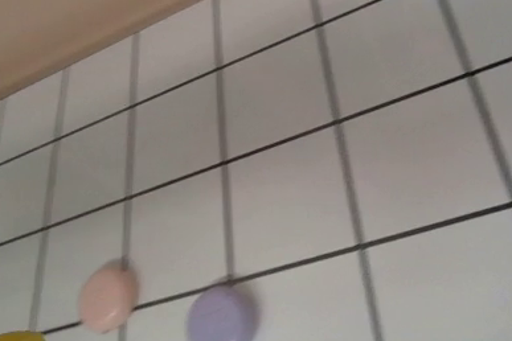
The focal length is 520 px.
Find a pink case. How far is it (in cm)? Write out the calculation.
Pixel: (109, 295)
Edge pixels: (90, 328), (125, 267)
Span in pixels = sqrt((125 - 90)**2 + (328 - 267)**2) = 70 px
Actual span ~ 5.1 cm
Depth = focal length * actual span / span in pixels = 520 * 5.1 / 70 = 37.9 cm
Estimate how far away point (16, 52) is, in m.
0.611
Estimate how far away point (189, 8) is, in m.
0.533
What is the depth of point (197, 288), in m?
0.387
